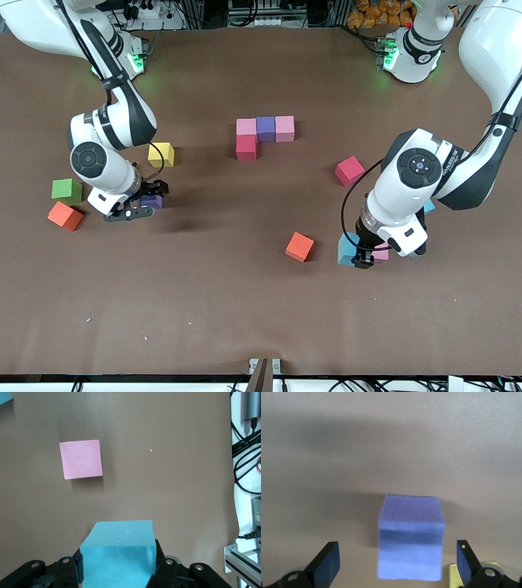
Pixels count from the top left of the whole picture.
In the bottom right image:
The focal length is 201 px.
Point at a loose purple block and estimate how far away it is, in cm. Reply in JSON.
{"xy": [410, 544], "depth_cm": 17.9}
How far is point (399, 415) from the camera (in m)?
0.203
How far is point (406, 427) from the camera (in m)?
0.206
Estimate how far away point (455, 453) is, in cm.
21.3
